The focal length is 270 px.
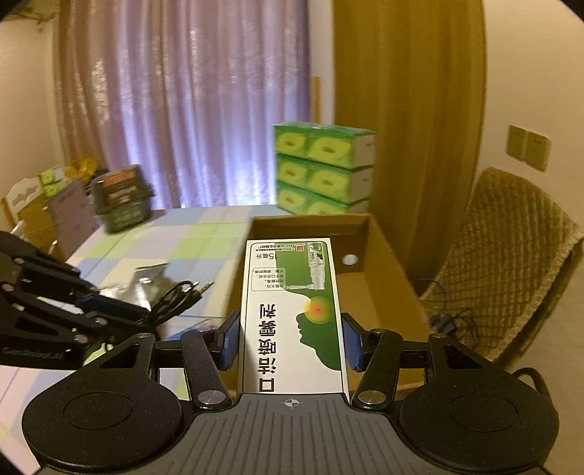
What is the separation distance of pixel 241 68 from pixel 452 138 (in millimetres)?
1168

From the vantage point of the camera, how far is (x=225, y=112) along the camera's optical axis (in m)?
1.398

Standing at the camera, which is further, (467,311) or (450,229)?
(450,229)

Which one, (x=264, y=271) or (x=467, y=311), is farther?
(x=467, y=311)

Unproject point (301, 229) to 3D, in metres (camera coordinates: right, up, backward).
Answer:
(0.018, 0.040, -0.471)

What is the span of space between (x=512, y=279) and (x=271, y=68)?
145.6 cm

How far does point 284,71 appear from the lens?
1.244 meters

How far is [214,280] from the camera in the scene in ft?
1.718

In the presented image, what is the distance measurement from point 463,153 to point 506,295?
46.4 centimetres

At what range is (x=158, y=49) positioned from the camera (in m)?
1.096

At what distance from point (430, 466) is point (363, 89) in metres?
0.777

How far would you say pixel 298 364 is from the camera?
0.114 metres

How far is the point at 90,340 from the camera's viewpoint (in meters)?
0.118

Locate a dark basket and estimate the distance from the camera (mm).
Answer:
(122, 201), 663 mm

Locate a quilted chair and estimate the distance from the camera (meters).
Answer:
[511,263], 0.512 meters

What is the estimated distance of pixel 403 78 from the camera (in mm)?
595

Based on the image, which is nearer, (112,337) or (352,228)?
(112,337)

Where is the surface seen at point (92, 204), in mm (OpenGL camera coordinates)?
(-581, 142, -636)

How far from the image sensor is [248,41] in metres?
1.151
